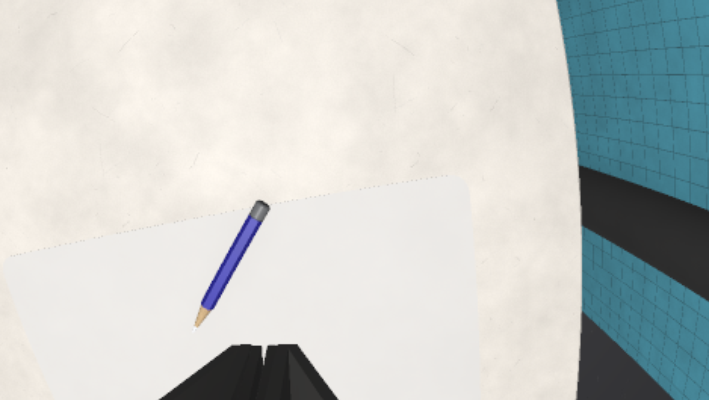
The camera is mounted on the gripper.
[request] Give me the direct distance from the spot at pixel (705, 174) to the pencil seen at (232, 260). Use inches. Tell me briefly.
[reply] Somewhere around 20.6 inches.
[request] What distance separates the pencil seen at (232, 260) from the camera (inches)? Tell me briefly.
[reply] Around 12.1 inches.
[request] Which lies at the greater depth: the spot at pixel (570, 206) or the spot at pixel (705, 174)? Tell me briefly.
[reply] Probably the spot at pixel (705, 174).
[request] The spot at pixel (445, 360) is how far from the camera (inches)? Tell me briefly.
[reply] 13.5 inches.
